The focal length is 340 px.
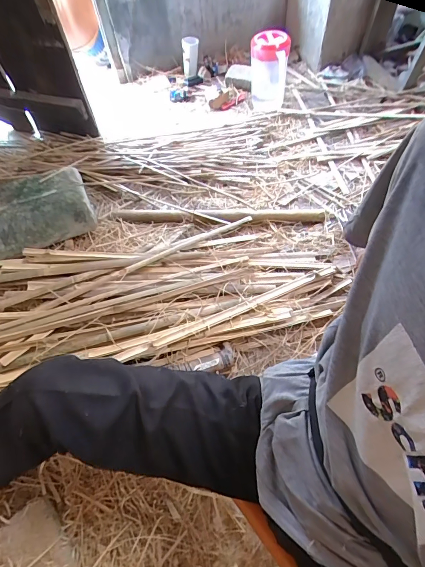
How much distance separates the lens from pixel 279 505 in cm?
45.4

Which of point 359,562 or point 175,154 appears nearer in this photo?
point 359,562

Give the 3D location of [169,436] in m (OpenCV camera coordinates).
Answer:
(-0.062, 0.221, 0.490)

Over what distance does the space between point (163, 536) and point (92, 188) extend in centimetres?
106.9

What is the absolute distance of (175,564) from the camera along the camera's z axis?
0.669 meters

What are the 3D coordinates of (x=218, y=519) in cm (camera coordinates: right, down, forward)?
(1.3, 49.5, 71.2)

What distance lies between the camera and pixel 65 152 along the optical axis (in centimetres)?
130.7

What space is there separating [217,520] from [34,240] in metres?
0.903

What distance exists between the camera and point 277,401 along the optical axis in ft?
1.582

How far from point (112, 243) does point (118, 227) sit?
0.069 meters

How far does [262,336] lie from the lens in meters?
0.888

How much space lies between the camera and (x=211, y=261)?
0.984 metres

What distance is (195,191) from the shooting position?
1.205 metres

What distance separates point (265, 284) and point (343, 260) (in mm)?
272

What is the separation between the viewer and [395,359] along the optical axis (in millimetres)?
292

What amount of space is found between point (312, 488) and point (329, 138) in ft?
4.234

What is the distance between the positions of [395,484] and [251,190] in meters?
1.038

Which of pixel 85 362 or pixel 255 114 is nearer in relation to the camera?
pixel 85 362

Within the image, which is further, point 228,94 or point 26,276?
point 228,94

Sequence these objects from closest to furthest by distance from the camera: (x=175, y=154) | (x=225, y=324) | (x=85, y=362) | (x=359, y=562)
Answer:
(x=359, y=562) < (x=85, y=362) < (x=225, y=324) < (x=175, y=154)

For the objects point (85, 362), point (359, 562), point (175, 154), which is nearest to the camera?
point (359, 562)

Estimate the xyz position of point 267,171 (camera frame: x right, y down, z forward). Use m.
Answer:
(0.205, -0.416, 1.262)

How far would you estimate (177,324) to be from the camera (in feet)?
2.830
